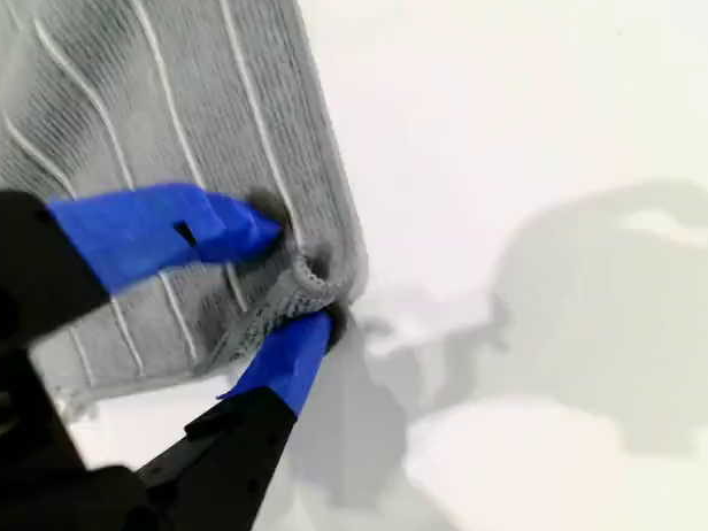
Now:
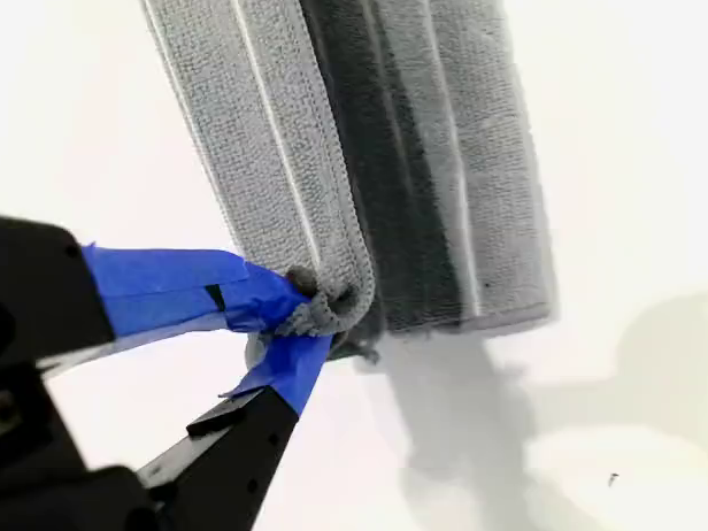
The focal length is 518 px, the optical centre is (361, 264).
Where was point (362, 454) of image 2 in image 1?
out of view
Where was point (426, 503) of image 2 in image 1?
out of view
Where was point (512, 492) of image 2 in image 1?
out of view
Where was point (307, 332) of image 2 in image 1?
moved
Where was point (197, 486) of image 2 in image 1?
on the gripper
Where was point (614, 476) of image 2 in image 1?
out of view
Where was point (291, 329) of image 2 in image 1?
moved
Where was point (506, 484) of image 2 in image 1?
out of view
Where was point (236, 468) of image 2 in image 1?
on the gripper
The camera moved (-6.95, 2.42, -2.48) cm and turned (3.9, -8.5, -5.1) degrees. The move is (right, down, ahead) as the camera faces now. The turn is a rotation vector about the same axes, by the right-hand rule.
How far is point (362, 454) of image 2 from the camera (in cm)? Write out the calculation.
In image 1: out of view, so can't triangulate
Depth by eye ≈ 18.4 cm
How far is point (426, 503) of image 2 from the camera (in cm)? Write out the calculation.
In image 1: out of view, so can't triangulate
Depth by eye ≈ 17.8 cm
